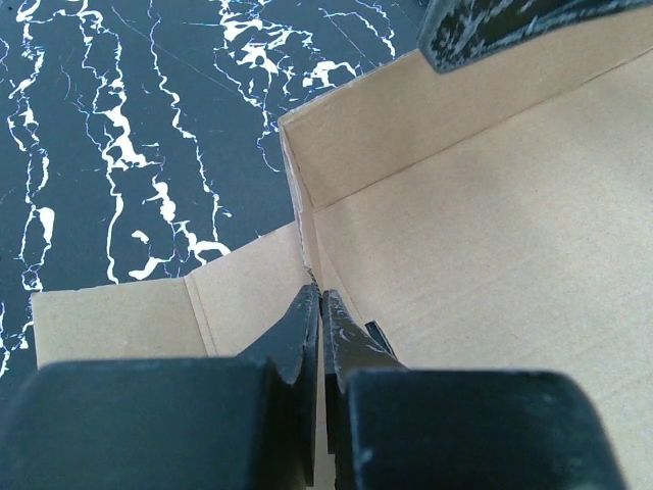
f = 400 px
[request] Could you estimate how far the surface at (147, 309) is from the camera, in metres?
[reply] 0.180 metres
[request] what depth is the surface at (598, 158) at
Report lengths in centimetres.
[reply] 17.7 centimetres
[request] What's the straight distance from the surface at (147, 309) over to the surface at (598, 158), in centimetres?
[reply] 21.5 centimetres
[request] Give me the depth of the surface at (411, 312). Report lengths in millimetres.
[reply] 161 millimetres
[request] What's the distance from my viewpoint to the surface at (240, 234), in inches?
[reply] 7.7 inches
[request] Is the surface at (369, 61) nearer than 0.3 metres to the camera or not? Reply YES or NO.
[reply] YES
